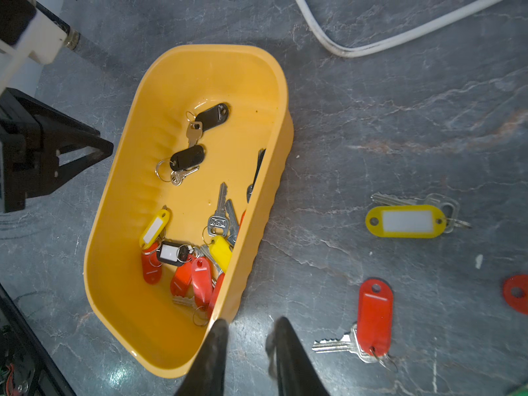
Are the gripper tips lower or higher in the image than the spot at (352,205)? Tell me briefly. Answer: The gripper tips are lower in the image.
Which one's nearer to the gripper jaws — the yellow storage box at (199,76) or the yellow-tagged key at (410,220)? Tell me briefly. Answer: That would be the yellow-tagged key.
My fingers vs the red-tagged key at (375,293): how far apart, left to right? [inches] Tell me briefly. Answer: Should be 3.6 in to the right.
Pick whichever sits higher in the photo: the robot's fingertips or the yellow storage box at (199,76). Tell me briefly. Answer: In the photo, the yellow storage box at (199,76) appears higher than the robot's fingertips.
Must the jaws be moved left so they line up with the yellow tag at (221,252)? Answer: yes
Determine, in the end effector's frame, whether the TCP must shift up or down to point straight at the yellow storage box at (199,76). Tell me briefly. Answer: Move the gripper up.
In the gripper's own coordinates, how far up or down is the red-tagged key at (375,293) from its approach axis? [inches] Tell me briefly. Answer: Move 1.8 in down.
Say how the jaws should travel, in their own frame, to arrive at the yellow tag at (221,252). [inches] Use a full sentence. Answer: Move 1.2 in to the left, 2.2 in down and 4.3 in forward.
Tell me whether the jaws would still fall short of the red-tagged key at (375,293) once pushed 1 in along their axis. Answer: yes
